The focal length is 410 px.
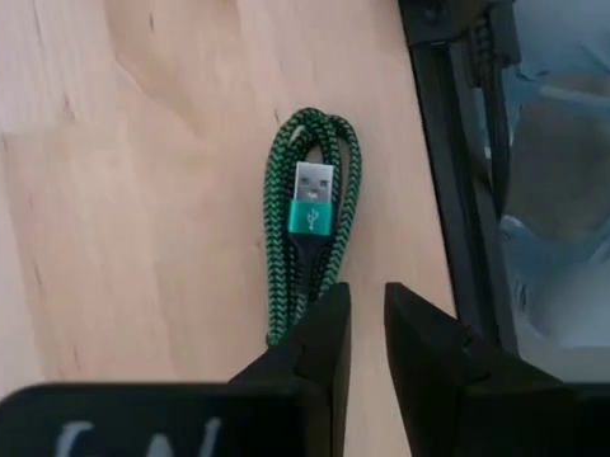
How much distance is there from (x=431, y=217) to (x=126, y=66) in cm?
12.3

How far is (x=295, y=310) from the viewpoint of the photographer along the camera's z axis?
0.463 feet

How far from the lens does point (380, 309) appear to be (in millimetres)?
150

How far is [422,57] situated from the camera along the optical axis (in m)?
0.147

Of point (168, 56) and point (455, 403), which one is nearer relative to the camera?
point (455, 403)

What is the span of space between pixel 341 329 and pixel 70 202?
4.77 inches

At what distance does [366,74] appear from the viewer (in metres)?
0.149

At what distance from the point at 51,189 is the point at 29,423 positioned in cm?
13.8

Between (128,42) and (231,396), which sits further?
(128,42)

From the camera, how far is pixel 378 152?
150 mm

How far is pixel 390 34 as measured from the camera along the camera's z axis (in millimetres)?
149

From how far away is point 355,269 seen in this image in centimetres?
15.0

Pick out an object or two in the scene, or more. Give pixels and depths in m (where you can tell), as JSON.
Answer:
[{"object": "black frame rail", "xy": [456, 191], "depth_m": 0.148}, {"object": "green braided USB cable", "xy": [310, 229]}]

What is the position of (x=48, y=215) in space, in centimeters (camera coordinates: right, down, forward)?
(-9.1, -0.5, 15.3)

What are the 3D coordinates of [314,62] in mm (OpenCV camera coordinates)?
(4, -60, 150)

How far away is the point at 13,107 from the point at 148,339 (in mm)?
96

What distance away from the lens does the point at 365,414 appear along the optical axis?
0.494ft

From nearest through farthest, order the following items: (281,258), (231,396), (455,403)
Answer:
(231,396) < (455,403) < (281,258)
